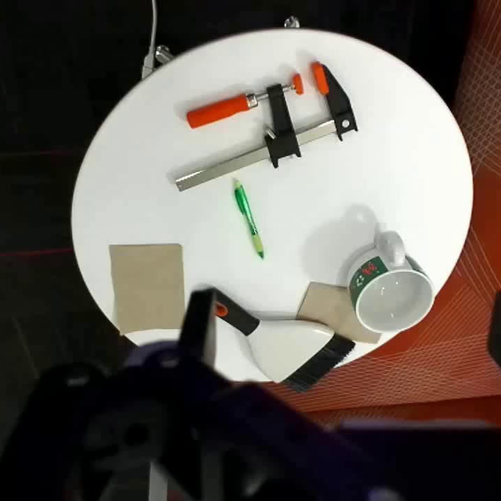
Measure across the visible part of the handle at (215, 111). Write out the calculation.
True size ≈ 7.8 cm
Endpoints: (188, 121), (247, 101)
Size in the image = √((247 - 188)² + (121 - 101)²) = 62 px
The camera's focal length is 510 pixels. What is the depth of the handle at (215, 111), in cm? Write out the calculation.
Depth = focal length · true size / size in the image = 510 · 7.8 / 62 = 64.2 cm
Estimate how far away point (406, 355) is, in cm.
133.9
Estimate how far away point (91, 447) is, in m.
0.10
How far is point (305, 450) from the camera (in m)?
0.08
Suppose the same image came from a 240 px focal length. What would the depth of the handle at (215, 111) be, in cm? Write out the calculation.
Depth = focal length · true size / size in the image = 240 · 7.8 / 62 = 30.2 cm
